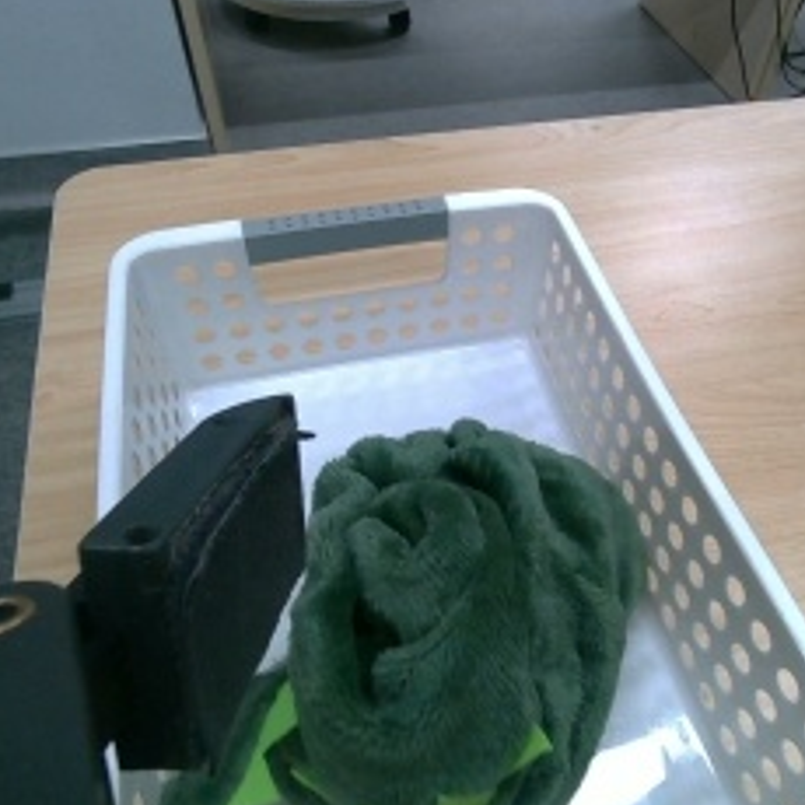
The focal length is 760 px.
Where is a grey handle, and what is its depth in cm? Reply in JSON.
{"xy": [309, 232], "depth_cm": 29.1}
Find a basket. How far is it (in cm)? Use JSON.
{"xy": [481, 334], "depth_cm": 35.0}
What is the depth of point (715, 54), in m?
1.66
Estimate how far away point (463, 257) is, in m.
0.32
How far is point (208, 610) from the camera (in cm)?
7.1
